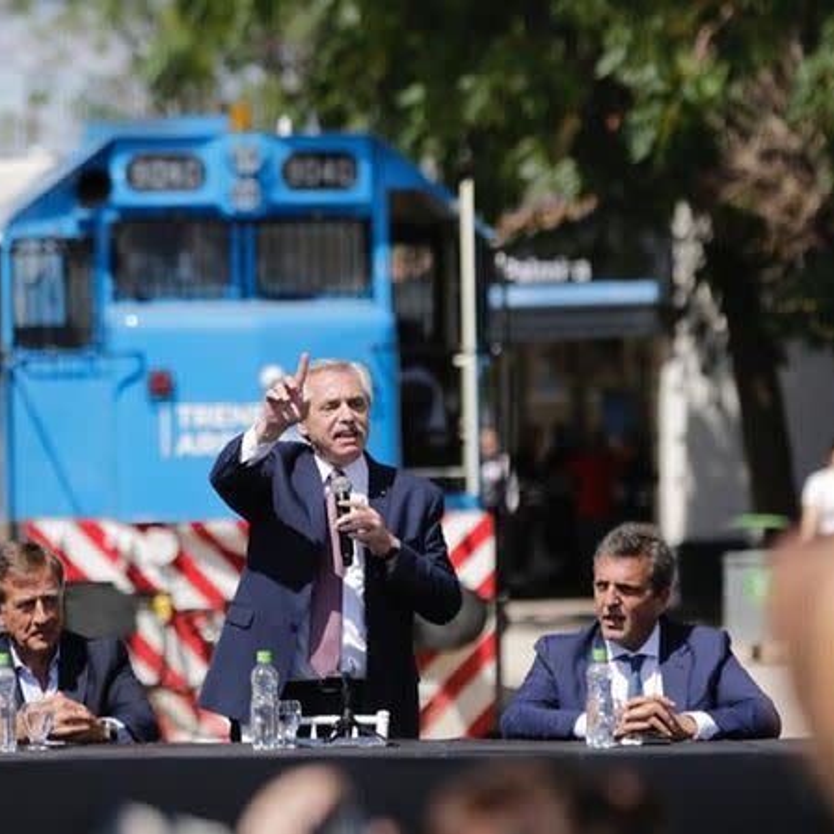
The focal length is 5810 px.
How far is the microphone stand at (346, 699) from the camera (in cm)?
1500.9
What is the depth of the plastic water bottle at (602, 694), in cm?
1480.2
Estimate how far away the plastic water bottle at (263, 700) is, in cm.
1492.8
